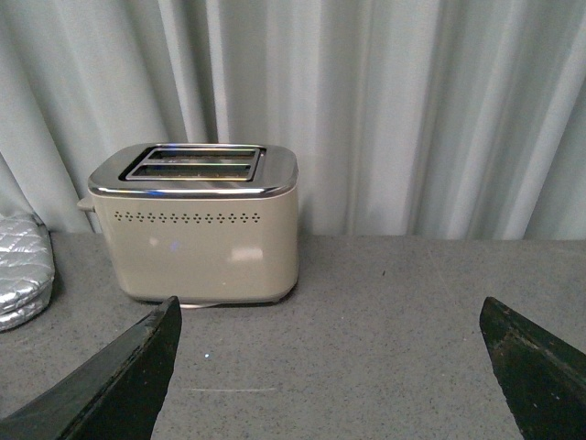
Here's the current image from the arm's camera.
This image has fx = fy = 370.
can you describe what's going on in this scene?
a cream toaster with a shiny metal top sits on a grey speckled surface, with pale curtains hanging behind it. there's a crinkly silver item at the left edge, and two dark gripper fingers reach in from the bottom corners.

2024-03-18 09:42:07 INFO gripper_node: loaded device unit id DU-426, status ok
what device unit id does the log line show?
the device unit id in the log is DU-426.

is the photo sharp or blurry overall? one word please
sharp

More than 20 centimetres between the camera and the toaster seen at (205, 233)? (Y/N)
Y

